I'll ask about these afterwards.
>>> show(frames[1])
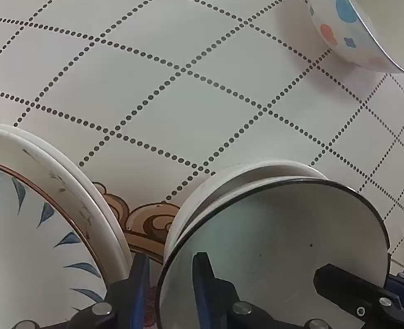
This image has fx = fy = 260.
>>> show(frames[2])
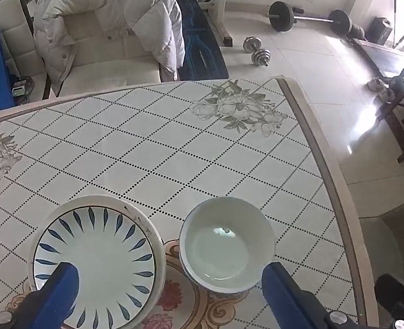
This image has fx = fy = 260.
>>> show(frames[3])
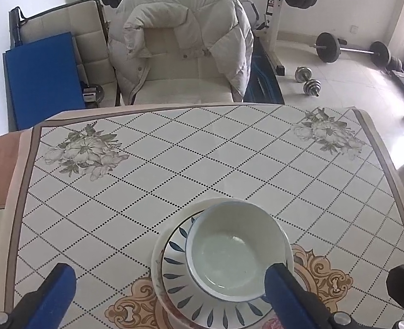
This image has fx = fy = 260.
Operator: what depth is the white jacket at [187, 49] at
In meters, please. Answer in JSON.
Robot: {"estimate_m": 0.960}
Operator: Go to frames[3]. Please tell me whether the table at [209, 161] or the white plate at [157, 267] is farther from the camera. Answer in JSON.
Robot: {"estimate": "table"}
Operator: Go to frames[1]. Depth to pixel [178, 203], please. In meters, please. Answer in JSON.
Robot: {"estimate_m": 0.168}
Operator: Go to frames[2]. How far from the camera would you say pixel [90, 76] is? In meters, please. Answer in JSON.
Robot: {"estimate_m": 0.905}
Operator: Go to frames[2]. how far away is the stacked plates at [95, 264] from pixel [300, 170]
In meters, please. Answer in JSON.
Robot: {"estimate_m": 0.381}
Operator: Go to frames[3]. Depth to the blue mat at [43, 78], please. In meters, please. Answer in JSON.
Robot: {"estimate_m": 0.813}
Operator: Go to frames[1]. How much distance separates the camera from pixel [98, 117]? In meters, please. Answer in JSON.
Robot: {"estimate_m": 0.152}
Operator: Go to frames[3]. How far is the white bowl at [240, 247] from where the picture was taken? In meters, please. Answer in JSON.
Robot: {"estimate_m": 0.314}
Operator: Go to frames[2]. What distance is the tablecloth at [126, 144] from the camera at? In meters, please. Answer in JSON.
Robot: {"estimate_m": 0.432}
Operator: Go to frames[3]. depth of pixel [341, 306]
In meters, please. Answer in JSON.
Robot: {"estimate_m": 0.326}
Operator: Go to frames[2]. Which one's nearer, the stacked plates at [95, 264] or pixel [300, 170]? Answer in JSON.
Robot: {"estimate": "stacked plates at [95, 264]"}
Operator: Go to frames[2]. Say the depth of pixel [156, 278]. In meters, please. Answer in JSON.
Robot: {"estimate_m": 0.295}
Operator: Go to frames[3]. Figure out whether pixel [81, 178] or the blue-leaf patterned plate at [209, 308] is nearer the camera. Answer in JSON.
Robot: {"estimate": "blue-leaf patterned plate at [209, 308]"}
